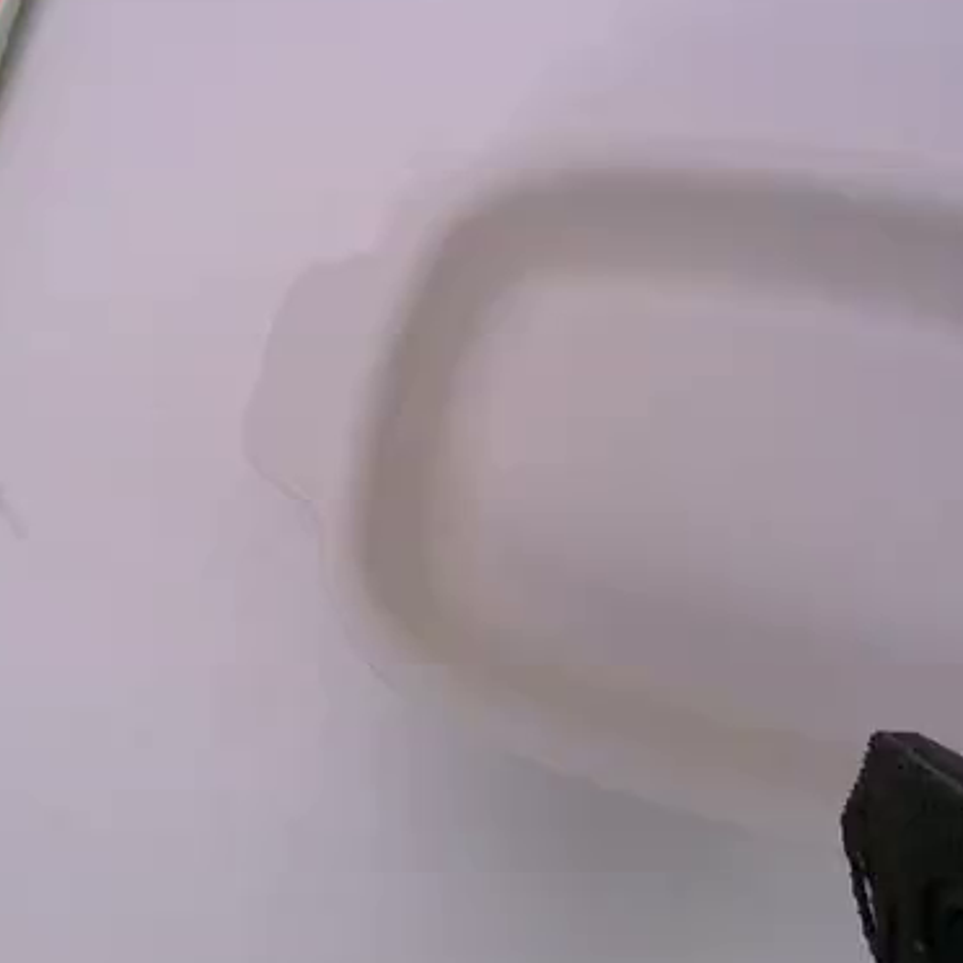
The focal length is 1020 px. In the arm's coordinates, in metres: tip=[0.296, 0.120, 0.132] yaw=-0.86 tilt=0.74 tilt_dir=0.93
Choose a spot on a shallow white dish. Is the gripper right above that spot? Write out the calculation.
Shallow white dish: pixel (708, 475)
Where the gripper would land: (490, 745)
Offset right in the picture ≈ 0.055 m
Offset up in the picture ≈ 0.064 m
Picture right, in the arm's axes = (cos(yaw), sin(yaw)) = (cos(-0.86), sin(-0.86)) = (0.652, -0.758)
Picture up, in the arm's axes = (-sin(yaw), cos(yaw)) = (0.758, 0.652)
Move = offset right · picture right + offset up · picture up = 0.055 · (0.652, -0.758) + 0.064 · (0.758, 0.652) = (0.084, 0.000) m
Goal = tip + move = (0.296, 0.120) + (0.084, 0.000) = (0.380, 0.120) m
Length of the move = √(0.084² + 0.000²) = 0.084 m
Lined up (within 0.02 m)? 0.084 ≥ 0.02, so no
